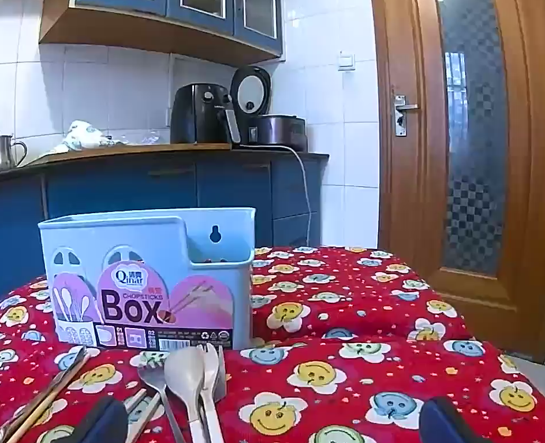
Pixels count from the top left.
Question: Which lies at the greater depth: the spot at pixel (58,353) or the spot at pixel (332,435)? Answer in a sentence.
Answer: I think the spot at pixel (58,353).

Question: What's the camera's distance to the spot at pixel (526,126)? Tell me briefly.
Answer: About 43.4 in.

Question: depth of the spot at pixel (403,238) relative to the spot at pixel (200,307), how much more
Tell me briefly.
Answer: 46.3 in, approximately.

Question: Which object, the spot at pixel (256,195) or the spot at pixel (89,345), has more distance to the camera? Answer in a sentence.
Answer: The more distant is the spot at pixel (256,195).

